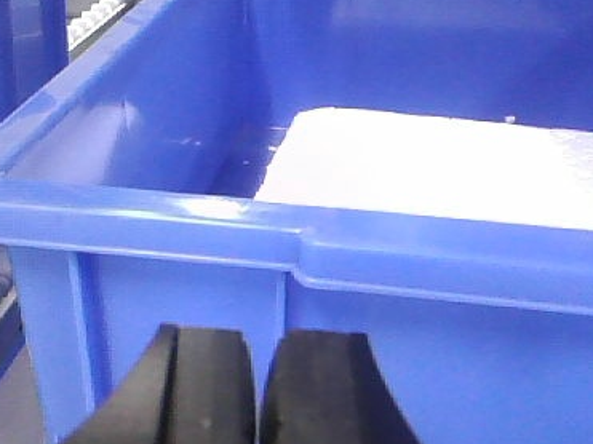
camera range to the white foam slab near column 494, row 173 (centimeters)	46.7
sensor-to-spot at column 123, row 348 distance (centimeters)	26.0
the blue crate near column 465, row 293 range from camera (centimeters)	21.1
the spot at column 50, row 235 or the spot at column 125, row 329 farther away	spot at column 125, row 329
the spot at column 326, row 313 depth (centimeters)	23.7
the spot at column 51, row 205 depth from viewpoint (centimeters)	21.9
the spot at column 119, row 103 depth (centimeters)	34.7
